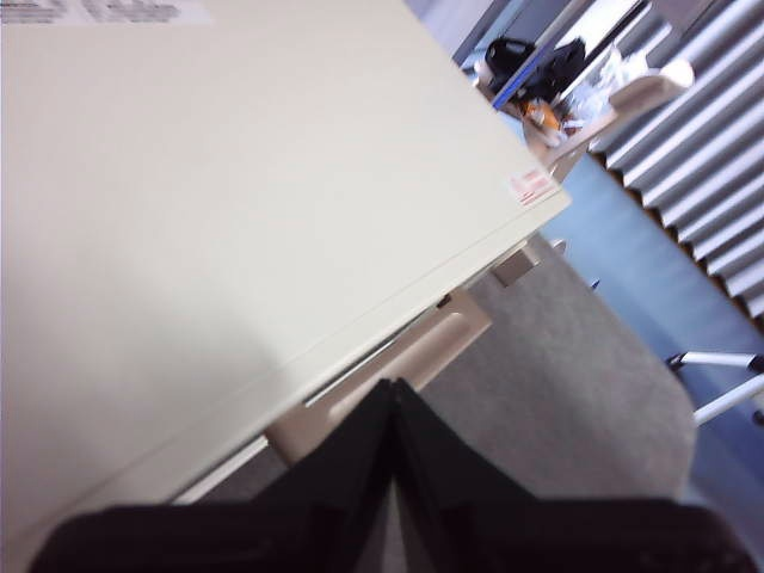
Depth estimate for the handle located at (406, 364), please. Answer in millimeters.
234 millimeters
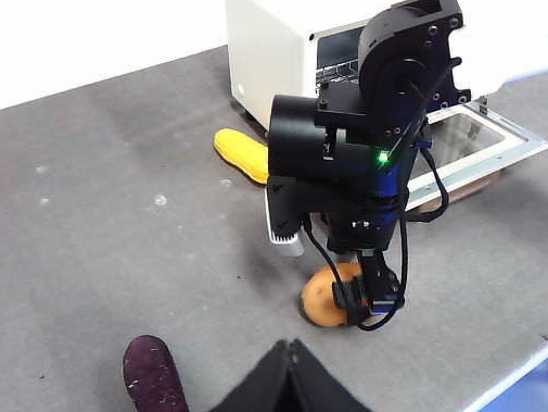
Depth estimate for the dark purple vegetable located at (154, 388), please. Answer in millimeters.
423 millimeters
